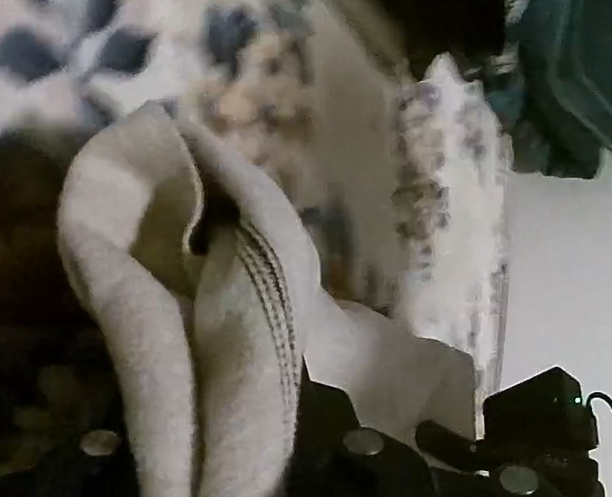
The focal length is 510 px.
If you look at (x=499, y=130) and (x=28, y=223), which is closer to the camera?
(x=28, y=223)

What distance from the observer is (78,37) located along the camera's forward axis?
0.15 m

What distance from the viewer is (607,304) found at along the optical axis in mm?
1015

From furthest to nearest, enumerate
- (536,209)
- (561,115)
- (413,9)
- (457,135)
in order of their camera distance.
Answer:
(536,209) > (561,115) > (457,135) > (413,9)

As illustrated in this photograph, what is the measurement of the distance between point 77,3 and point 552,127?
0.95 m

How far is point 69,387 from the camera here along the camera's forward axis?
0.472 ft

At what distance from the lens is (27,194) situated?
13.8 cm

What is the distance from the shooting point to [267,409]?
0.08 metres

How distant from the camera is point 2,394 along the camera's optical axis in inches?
4.98

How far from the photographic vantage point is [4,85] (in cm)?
12.9

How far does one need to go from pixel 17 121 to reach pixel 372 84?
1.024ft

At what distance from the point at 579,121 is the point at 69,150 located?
3.103 ft

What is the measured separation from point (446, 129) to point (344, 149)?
28.2 cm

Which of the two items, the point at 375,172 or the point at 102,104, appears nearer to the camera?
the point at 102,104

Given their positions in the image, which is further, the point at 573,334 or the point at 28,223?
the point at 573,334

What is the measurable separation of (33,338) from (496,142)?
0.89 m

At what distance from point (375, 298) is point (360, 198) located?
0.08 metres

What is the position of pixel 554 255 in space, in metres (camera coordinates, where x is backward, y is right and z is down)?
(-1.108, 0.592, 0.026)

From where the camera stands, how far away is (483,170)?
0.76 metres

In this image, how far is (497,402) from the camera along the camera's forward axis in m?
0.33

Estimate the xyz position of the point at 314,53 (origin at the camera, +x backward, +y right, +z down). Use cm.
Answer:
(-31.0, 0.8, -12.3)

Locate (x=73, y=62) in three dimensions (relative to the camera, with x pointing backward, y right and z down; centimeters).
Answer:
(-15.2, -7.8, -6.3)

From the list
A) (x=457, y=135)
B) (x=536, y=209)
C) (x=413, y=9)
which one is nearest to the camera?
(x=413, y=9)
